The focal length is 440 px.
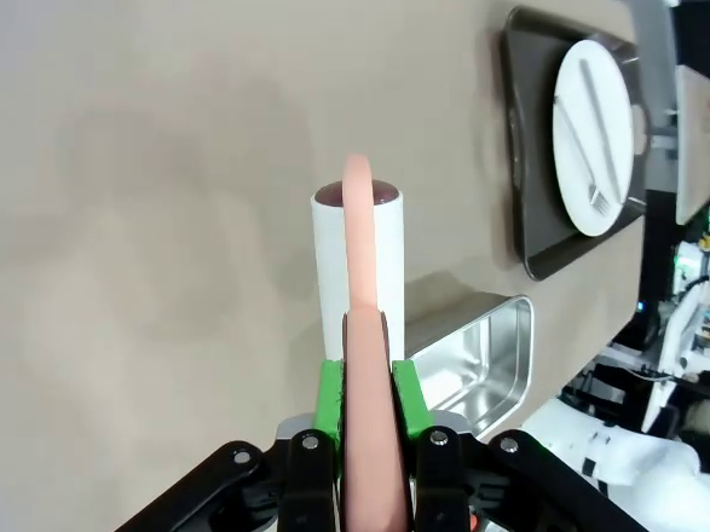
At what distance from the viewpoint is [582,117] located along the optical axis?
1.533 ft

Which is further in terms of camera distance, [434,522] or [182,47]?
[182,47]

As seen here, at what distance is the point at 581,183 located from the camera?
48.7cm

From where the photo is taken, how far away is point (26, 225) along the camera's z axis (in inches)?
7.73

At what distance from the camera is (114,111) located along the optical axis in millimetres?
215

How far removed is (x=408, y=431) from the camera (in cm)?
11.2

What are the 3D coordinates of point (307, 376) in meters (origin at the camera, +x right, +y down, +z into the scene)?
(-0.036, 0.084, 0.326)

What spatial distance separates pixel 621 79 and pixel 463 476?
64.3 cm

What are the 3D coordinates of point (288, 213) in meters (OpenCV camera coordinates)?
(-0.045, -0.035, 0.293)

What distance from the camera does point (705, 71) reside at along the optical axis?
2.91 meters

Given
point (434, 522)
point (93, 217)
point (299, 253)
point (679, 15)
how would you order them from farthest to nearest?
point (679, 15) → point (299, 253) → point (93, 217) → point (434, 522)

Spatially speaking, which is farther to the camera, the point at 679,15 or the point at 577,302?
the point at 679,15

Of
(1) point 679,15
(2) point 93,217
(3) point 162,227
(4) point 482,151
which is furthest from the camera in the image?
(1) point 679,15

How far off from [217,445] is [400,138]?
271mm

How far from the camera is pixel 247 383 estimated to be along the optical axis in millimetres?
296

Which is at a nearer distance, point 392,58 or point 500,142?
point 392,58

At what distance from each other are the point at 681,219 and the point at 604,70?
120.8cm

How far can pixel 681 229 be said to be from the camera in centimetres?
143.9

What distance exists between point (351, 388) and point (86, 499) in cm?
24.5

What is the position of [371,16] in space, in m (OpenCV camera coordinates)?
(0.012, -0.190, 0.297)

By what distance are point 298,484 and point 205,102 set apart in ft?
0.75

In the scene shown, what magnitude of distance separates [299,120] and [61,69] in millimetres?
159

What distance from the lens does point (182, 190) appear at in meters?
0.25
